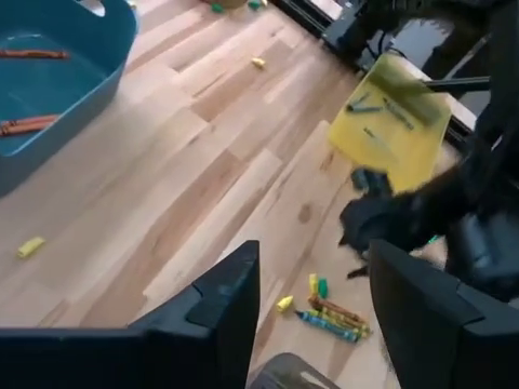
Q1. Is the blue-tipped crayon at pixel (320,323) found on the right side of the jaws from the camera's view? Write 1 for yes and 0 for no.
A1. 1

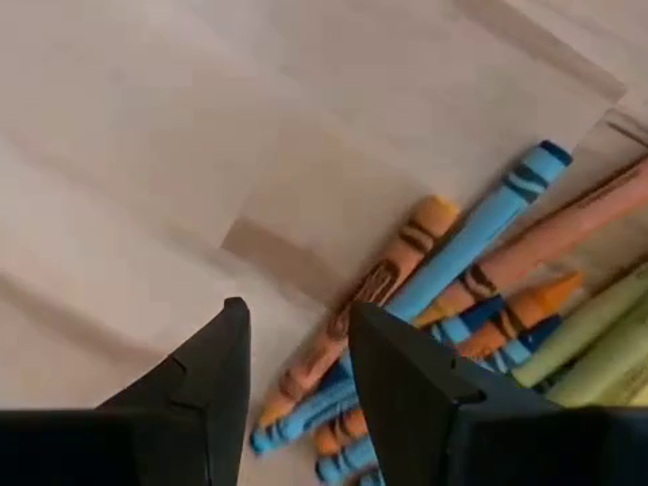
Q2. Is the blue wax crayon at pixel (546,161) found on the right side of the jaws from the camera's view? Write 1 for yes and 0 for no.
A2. 1

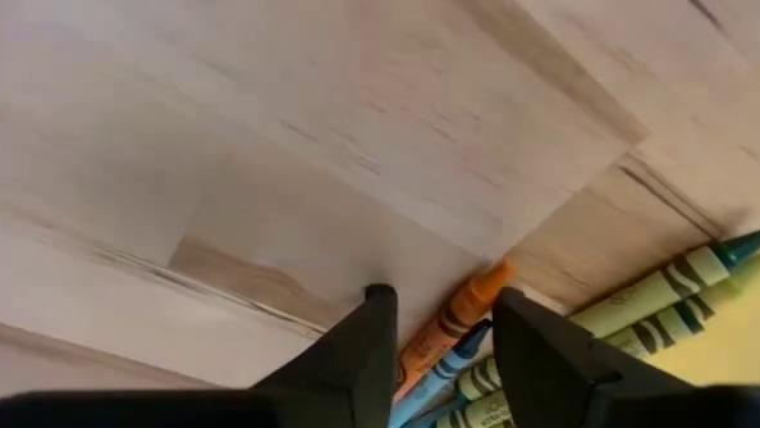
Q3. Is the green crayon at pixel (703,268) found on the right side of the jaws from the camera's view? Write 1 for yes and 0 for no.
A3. 1

